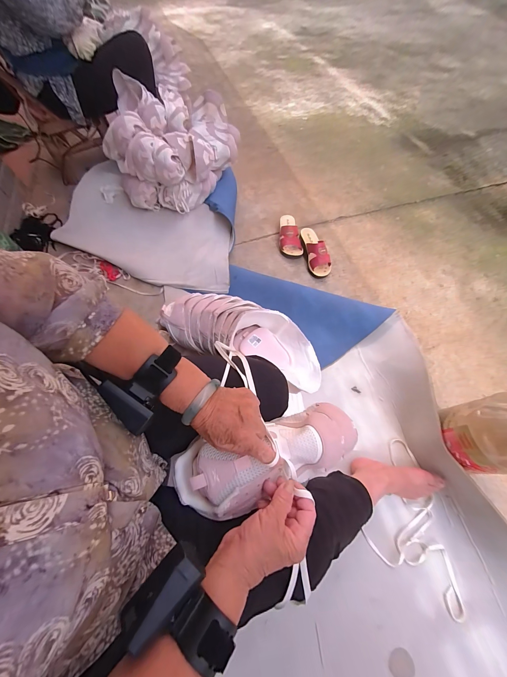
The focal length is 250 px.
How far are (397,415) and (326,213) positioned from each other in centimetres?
87.1

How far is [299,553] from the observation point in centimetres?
26.3

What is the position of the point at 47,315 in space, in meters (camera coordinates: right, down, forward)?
(-0.189, -0.021, 0.230)

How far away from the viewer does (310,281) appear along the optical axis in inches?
37.22

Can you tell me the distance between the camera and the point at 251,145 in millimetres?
1298

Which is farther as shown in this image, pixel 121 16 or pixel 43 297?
pixel 121 16

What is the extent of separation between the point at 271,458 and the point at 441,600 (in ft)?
2.02

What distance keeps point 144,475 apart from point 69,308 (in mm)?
204

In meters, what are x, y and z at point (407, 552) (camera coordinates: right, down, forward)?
(0.356, 0.493, 0.580)

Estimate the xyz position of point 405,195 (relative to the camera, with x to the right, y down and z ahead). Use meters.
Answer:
(0.712, -0.668, 1.178)

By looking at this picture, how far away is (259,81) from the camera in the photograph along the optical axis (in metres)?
1.73

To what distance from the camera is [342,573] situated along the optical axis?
0.57 meters

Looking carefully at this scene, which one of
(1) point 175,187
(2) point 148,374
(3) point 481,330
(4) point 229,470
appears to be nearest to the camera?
(2) point 148,374

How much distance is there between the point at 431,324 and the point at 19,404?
103.5cm

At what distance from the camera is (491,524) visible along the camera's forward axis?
549mm

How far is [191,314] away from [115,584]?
43.9 centimetres

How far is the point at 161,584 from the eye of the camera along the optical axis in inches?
8.26

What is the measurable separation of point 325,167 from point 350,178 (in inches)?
5.51

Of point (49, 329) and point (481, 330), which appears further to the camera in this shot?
point (481, 330)

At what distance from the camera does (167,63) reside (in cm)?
104.5

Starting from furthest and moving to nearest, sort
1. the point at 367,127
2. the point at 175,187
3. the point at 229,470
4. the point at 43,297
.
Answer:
the point at 367,127
the point at 175,187
the point at 229,470
the point at 43,297

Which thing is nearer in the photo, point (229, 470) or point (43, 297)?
point (43, 297)

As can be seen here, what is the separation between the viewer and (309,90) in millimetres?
1699
